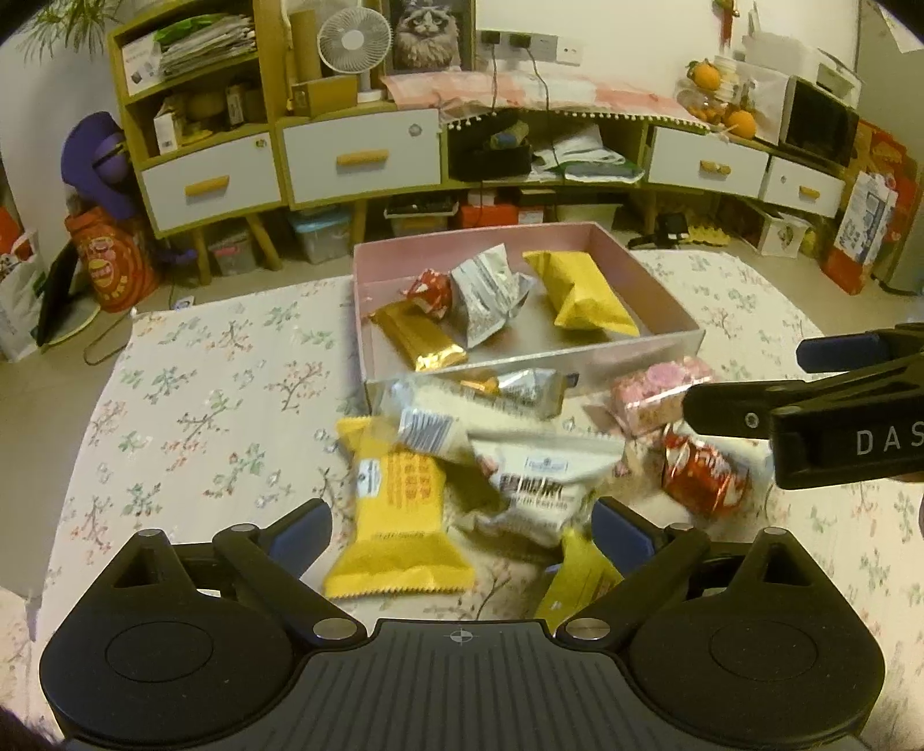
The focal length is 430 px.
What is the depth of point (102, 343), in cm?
91.3
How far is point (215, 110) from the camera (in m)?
0.804
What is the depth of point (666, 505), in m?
0.244
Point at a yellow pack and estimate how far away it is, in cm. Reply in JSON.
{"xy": [402, 549], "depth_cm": 20.0}
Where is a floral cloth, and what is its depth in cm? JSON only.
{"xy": [209, 428], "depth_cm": 29.4}
